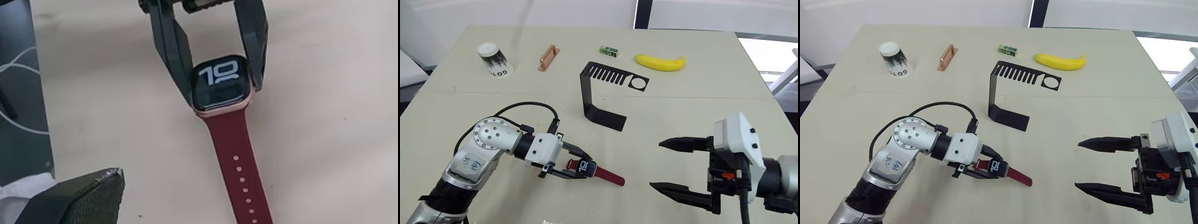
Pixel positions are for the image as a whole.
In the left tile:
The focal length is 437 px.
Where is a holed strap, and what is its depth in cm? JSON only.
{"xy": [243, 204], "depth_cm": 23.9}
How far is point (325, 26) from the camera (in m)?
0.36
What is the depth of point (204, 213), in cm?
27.3
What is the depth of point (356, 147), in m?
0.29
